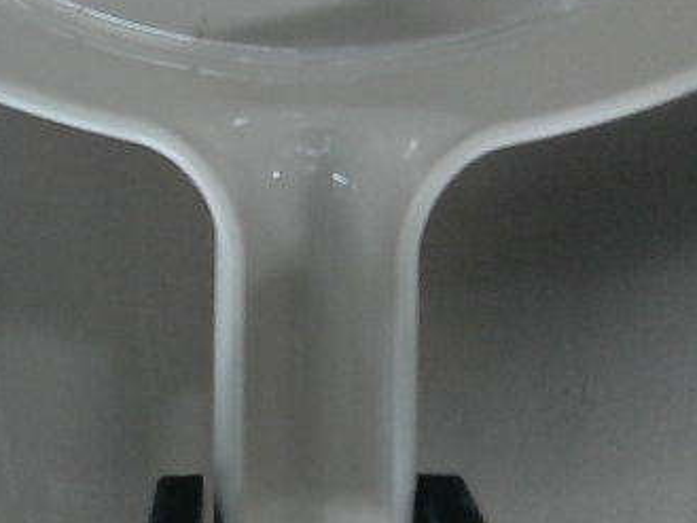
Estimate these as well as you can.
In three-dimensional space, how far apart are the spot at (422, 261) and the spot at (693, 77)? 8.8 centimetres
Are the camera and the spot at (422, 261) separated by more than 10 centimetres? yes
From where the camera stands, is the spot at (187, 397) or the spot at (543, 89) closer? the spot at (543, 89)
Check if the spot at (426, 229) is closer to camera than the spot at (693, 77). no
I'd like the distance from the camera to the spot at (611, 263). 23.6 centimetres
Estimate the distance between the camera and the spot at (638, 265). 23.8 centimetres
